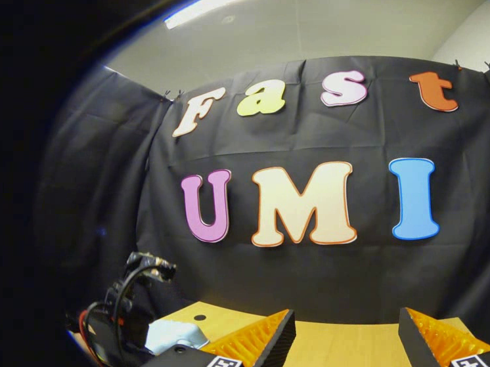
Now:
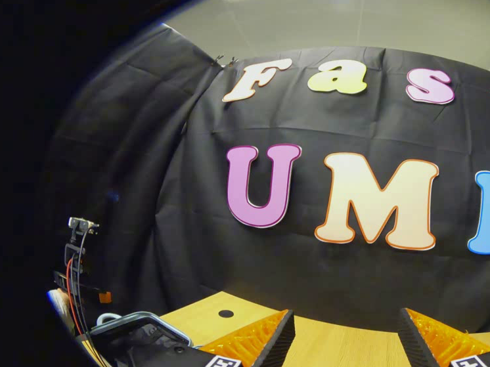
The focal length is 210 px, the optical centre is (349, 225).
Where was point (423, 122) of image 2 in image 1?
[337, 125]
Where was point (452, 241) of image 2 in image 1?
[376, 231]
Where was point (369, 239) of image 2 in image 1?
[295, 239]
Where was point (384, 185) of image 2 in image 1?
[302, 190]
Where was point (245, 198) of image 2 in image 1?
[199, 219]
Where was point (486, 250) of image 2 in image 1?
[415, 235]
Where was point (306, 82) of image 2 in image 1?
[235, 109]
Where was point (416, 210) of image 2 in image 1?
[334, 208]
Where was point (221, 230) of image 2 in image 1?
[187, 248]
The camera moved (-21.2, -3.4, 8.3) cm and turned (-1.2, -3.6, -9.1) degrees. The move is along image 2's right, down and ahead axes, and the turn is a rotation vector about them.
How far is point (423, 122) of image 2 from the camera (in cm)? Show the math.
Same point in image 1: (337, 125)
Lens distortion: too large to triangulate
Depth by eye ≈ 66.5 cm
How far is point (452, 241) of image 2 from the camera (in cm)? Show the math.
Same point in image 1: (376, 231)
Lens distortion: too large to triangulate
Depth by eye ≈ 64.8 cm
